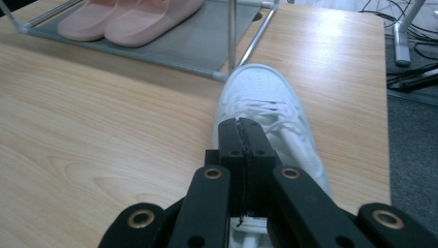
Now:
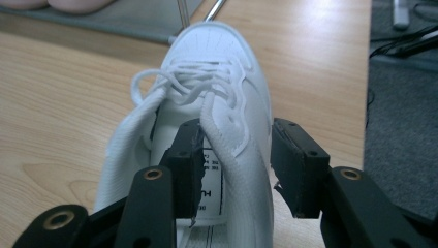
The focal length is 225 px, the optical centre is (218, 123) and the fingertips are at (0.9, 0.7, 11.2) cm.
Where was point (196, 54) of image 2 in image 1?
[254, 93]
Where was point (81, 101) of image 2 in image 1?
[139, 124]
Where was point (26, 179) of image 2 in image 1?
[98, 190]
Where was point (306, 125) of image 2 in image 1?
[337, 155]
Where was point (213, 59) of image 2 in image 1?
[270, 99]
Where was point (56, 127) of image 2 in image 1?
[119, 146]
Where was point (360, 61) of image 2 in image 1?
[380, 101]
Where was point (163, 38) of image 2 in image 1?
[208, 73]
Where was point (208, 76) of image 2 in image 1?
[272, 114]
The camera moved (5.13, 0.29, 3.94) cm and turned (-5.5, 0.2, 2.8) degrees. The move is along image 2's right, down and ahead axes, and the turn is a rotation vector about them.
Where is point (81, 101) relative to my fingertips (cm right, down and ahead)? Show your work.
Match in image 1: (139, 124)
Lens distortion: small
Corrected for the turn = (139, 124) rotated by (5.5, -0.2, -2.8) degrees = (137, 106)
Parallax in x = 137 - 81 = 56 px
Pixels from centre = 137 - 218 = -81 px
Depth = (focal length · move right - pixels from centre · move ahead) / parallax = (225 · 5.13 - (-81) · 3.94) / 56 = (1154.25 - (-319.14)) / 56 = 1473.39 / 56 = 26.3 cm
Right of the camera ≈ -16.2 cm
Down from the camera ≈ -2.6 cm
From the fingertips = (right, down, depth) - fingertips = (-16.2, -2.6, 26.3) - (0.9, 0.7, 11.2) = (-17.1, -3.3, 15.1) cm
If I closed now, would that point be between the fingertips? no
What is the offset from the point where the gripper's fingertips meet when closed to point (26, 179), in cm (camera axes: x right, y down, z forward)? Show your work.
Match in image 1: (98, 190)
Lens distortion: small
Corrected for the turn = (98, 190) rotated by (5.5, -0.2, -2.8) degrees = (103, 173)
Parallax in x = 103 - 26 = 77 px
Pixels from centre = 103 - 218 = -115 px
Depth = (focal length · move right - pixels from centre · move ahead) / parallax = (225 · 5.13 - (-115) · 3.94) / 77 = (1154.25 - (-453.1)) / 77 = 1607.35 / 77 = 20.9 cm
Right of the camera ≈ -18.0 cm
Down from the camera ≈ 5.2 cm
From the fingertips = (right, down, depth) - fingertips = (-18.0, 5.2, 20.9) - (0.9, 0.7, 11.2) = (-18.9, 4.5, 9.7) cm
If I closed now, would that point be between the fingertips? no
